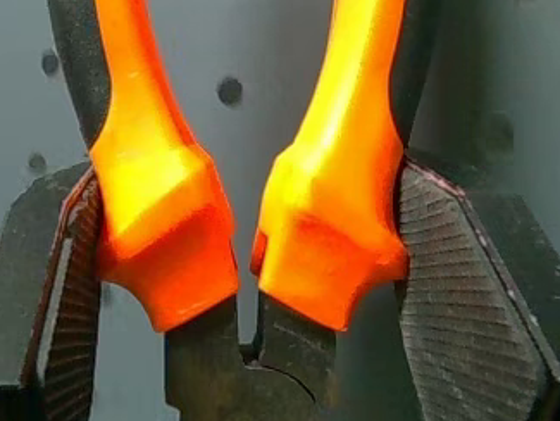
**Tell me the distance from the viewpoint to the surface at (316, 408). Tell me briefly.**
The surface at (316, 408) has a depth from the camera of 9.2 centimeters.

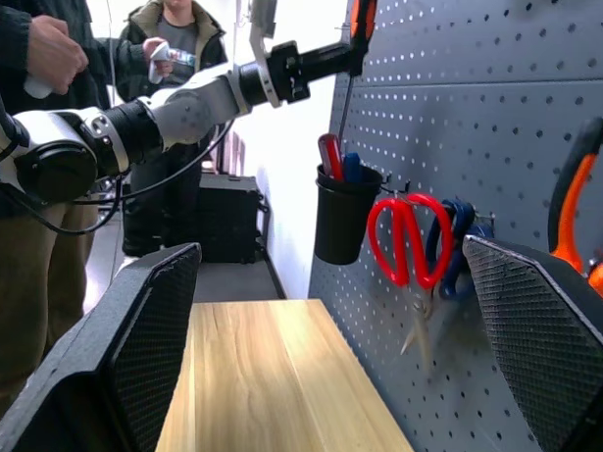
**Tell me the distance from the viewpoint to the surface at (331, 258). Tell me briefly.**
The surface at (331, 258) has a depth from the camera of 47.9 centimeters.

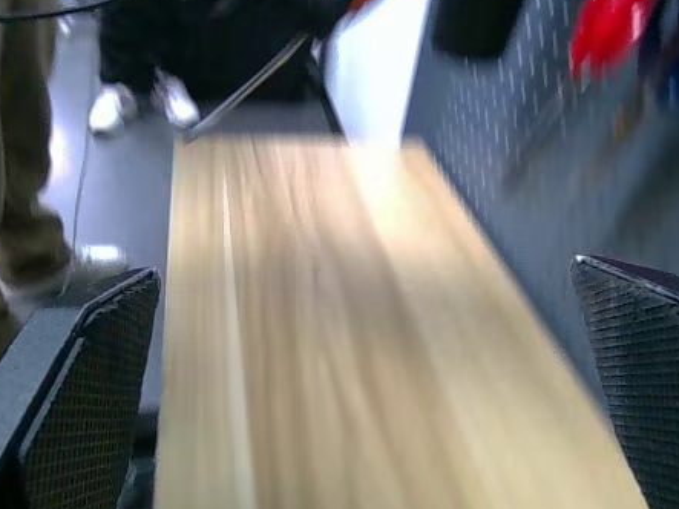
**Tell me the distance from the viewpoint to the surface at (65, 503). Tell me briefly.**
The surface at (65, 503) has a depth from the camera of 6.6 centimeters.

